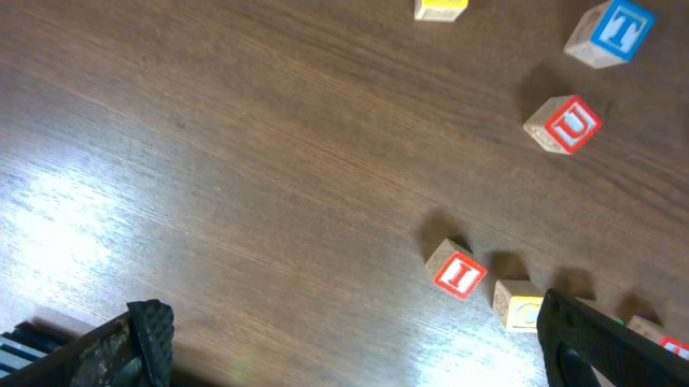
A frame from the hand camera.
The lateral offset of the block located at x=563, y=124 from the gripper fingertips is 15.0 cm right.
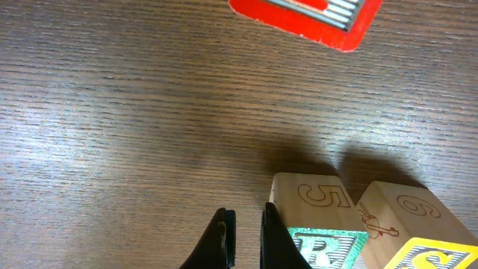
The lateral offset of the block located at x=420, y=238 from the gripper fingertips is 6.6 cm right.
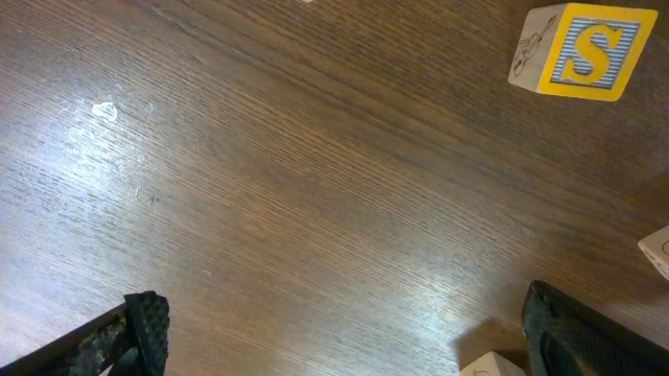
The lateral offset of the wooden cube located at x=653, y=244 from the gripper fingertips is 16.4 cm right.
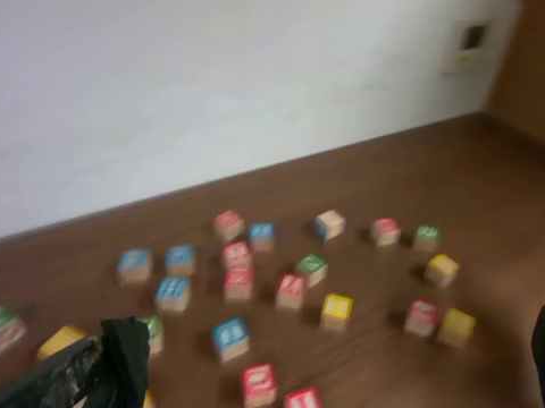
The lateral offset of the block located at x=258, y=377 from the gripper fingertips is 7.3 cm left.
